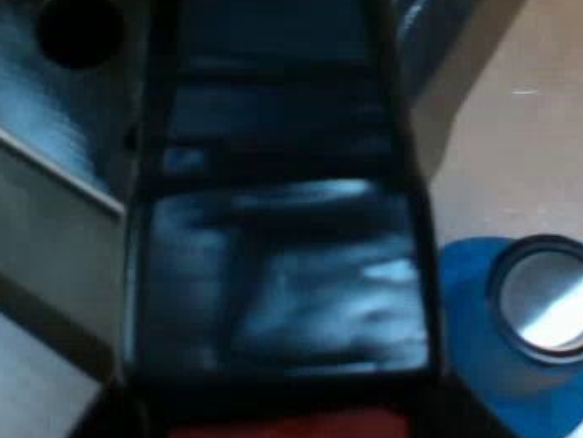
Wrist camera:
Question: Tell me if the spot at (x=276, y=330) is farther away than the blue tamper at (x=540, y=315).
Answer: no

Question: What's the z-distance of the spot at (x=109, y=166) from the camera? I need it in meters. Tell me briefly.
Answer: Approximately 0.206m.

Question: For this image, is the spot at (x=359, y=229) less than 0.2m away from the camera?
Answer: yes

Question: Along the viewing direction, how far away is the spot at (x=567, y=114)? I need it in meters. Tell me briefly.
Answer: The camera is 0.267m from the spot at (x=567, y=114).

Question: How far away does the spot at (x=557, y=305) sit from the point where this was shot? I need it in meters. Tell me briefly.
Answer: About 0.185m from the camera.

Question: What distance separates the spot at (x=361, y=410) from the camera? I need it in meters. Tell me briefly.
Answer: Its depth is about 0.084m.

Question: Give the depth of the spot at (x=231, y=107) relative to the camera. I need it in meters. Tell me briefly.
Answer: Maybe 0.087m.

